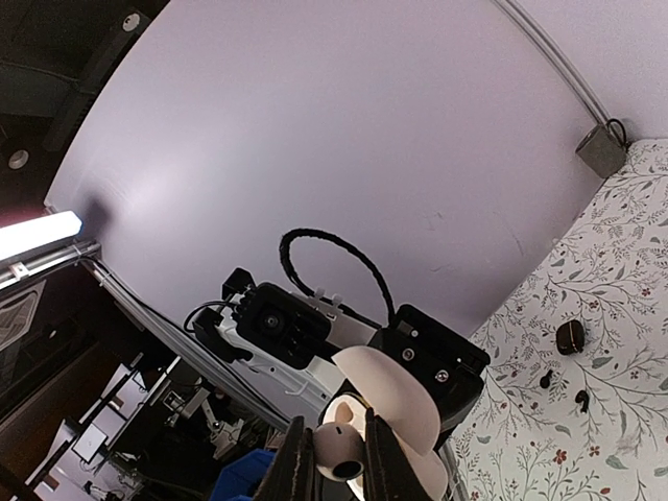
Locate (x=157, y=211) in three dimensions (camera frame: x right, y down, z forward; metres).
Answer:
(-0.375, -0.078, 0.683)

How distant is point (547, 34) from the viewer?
0.559 meters

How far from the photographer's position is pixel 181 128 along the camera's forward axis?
25.35 inches

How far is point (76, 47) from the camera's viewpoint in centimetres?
165.5

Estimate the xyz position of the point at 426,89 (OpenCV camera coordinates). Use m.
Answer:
(0.175, -0.307, 0.626)

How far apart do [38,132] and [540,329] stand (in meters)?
2.864

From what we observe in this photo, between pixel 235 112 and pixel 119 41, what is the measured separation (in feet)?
7.016

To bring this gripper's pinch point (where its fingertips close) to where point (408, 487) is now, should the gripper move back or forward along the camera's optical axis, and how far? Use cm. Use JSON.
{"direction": "back", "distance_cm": 3.5}

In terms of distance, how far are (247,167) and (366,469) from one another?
2.146 feet

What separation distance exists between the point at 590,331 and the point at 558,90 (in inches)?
20.43

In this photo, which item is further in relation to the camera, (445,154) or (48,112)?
(48,112)

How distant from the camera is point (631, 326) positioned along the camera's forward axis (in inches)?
13.82

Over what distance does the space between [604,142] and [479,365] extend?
656 mm

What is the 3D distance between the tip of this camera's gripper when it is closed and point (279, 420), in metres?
0.787

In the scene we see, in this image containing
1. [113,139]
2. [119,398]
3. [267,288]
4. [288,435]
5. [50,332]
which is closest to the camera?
[288,435]

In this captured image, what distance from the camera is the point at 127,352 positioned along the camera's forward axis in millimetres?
818

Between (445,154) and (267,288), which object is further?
(445,154)

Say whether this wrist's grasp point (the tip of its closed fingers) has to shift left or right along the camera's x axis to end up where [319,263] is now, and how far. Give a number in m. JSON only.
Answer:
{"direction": "left", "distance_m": 0.032}

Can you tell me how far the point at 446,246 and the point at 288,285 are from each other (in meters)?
0.328

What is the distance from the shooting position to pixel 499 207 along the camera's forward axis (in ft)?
2.223

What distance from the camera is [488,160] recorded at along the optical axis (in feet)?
2.154

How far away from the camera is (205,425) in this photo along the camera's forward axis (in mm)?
1273

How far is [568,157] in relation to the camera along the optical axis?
2.132ft

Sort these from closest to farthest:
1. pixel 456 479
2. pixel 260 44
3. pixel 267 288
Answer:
pixel 267 288
pixel 456 479
pixel 260 44

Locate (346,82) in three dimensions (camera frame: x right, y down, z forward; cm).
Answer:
(2.0, -31.3, 62.6)

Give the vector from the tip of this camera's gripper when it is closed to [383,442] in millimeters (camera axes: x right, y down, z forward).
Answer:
(10, -7, -18)
